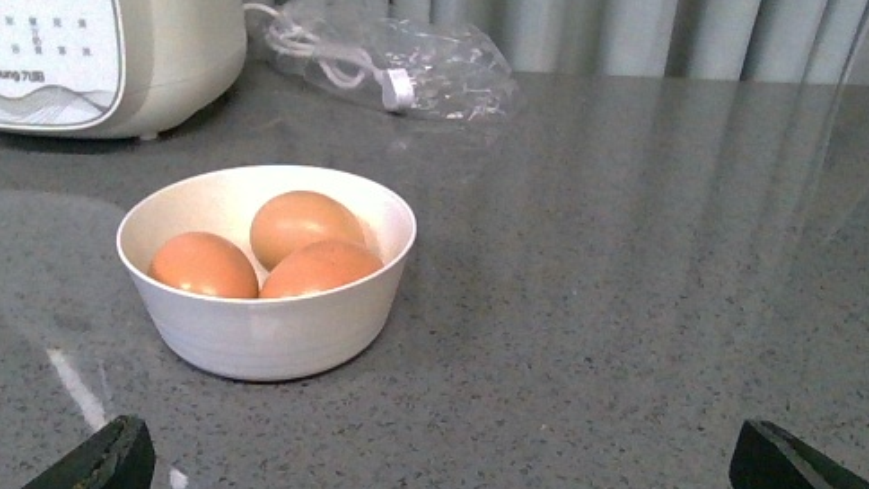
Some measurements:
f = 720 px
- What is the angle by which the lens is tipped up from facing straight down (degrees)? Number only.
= 62
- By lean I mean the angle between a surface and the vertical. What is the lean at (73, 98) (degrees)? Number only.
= 1
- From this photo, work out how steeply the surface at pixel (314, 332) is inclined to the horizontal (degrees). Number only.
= 74
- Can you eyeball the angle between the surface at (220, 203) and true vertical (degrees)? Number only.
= 25
